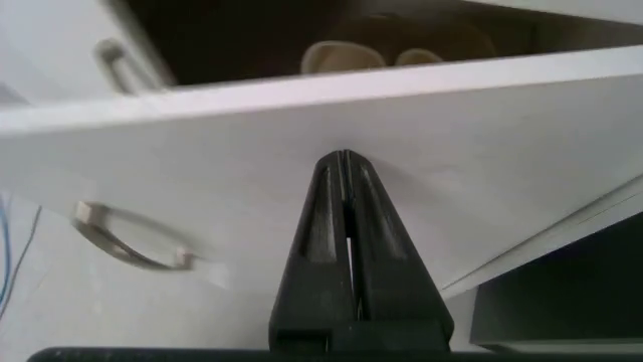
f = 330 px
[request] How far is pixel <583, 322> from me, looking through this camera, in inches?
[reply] About 17.1 in.
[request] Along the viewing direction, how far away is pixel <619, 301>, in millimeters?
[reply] About 383 mm.
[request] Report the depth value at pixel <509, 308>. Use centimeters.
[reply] About 66.3 cm.
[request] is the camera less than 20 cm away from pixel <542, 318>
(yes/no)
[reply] No.
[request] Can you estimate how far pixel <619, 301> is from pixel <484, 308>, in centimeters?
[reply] About 44.6 cm.
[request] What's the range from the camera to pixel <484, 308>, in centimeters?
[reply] About 79.3 cm.
